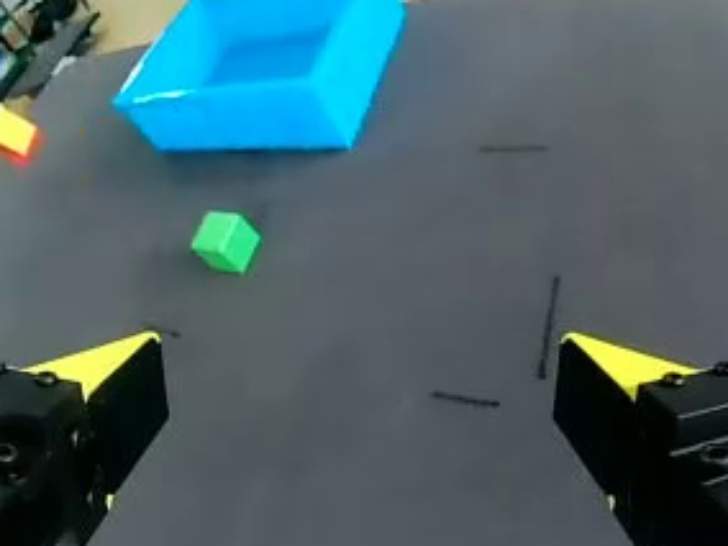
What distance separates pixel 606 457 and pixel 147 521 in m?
0.305

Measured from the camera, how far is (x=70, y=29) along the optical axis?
2661 mm

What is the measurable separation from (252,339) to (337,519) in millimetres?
130

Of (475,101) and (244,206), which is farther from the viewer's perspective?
(244,206)

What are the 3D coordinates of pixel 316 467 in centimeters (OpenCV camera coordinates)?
(-2.6, 10.8, 28.4)

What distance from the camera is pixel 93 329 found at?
408 millimetres

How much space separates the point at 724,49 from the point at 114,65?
0.721 m

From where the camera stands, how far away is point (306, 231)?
0.372m

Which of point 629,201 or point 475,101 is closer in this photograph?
point 629,201

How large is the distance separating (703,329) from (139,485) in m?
0.341

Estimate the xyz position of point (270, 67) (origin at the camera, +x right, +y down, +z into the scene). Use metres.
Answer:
(-0.092, -0.195, 0.491)

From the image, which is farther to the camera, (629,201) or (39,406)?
(629,201)

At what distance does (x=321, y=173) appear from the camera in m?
0.395

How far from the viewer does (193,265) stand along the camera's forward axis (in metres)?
0.399

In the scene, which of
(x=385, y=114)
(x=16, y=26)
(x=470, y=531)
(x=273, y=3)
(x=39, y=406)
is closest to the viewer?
(x=39, y=406)

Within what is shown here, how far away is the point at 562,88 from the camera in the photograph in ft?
1.124

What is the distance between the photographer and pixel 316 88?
1.109 feet

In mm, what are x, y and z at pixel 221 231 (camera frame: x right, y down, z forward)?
(-97, -26, 361)

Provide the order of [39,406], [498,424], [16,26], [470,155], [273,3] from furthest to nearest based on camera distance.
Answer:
1. [16,26]
2. [273,3]
3. [470,155]
4. [498,424]
5. [39,406]

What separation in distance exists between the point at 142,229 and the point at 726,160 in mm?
446

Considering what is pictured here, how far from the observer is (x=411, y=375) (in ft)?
0.951

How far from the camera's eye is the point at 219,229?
363 mm

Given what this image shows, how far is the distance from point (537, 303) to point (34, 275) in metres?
0.464
